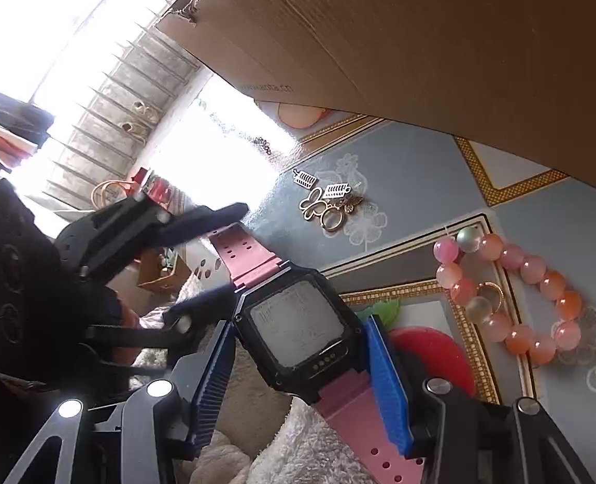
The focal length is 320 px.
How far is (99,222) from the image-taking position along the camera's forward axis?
150 millimetres

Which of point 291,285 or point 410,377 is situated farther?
point 291,285

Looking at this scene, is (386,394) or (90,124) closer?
(386,394)

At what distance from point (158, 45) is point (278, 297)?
8.393ft

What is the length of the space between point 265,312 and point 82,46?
8.350 ft

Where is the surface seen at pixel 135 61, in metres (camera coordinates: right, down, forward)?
(-1.202, -1.343, 1.862)

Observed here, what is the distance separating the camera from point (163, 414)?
6.6cm

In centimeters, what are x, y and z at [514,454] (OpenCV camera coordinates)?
(5.1, 5.0, 4.9)

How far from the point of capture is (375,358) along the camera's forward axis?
0.096m

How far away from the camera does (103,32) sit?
5.301ft

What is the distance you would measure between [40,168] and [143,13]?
1361 mm

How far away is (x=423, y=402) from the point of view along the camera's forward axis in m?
0.072

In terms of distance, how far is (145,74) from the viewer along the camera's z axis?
195.5 cm

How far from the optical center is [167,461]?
53mm

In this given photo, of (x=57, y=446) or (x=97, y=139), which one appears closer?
(x=57, y=446)

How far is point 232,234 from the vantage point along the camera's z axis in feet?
0.499

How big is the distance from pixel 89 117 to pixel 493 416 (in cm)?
255.7

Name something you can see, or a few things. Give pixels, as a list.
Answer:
- watch [298, 330]
